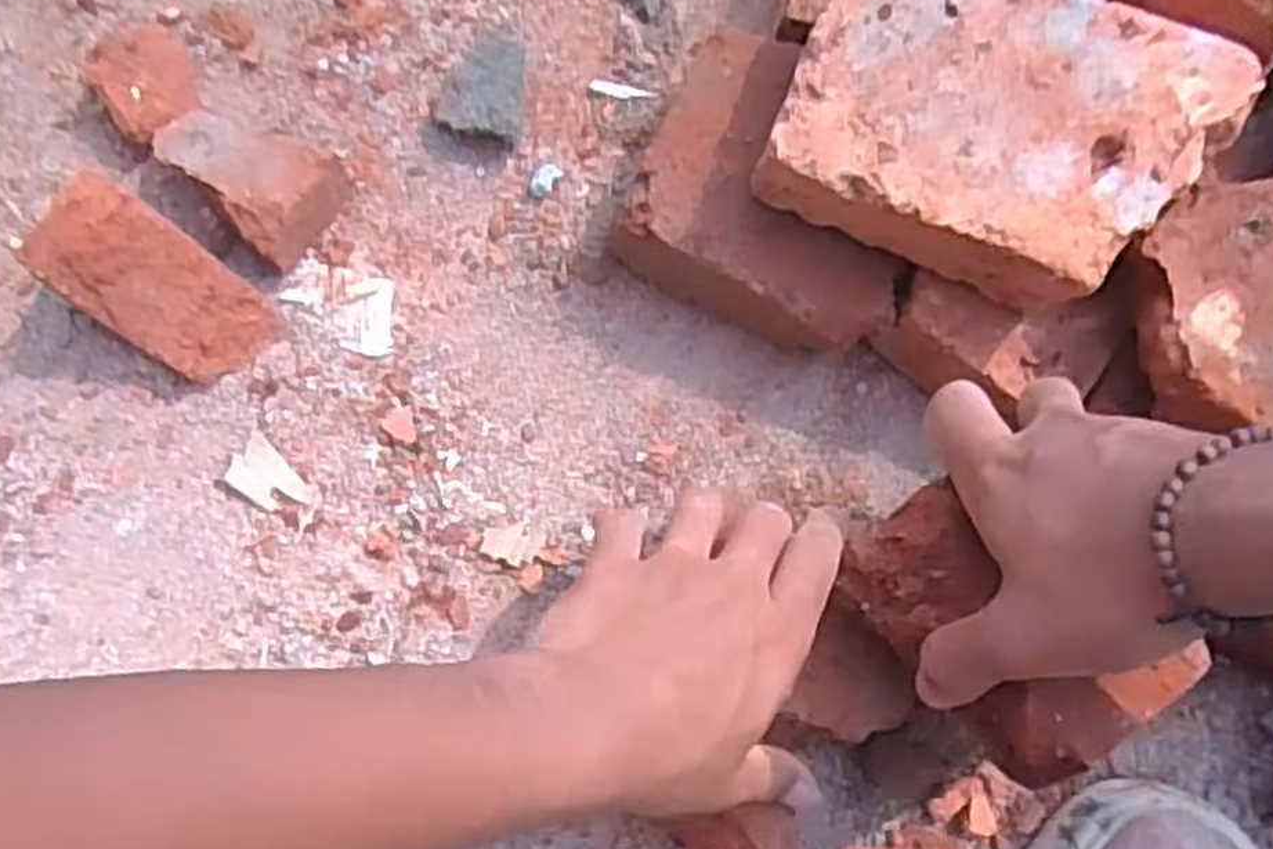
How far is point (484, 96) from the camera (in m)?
0.470
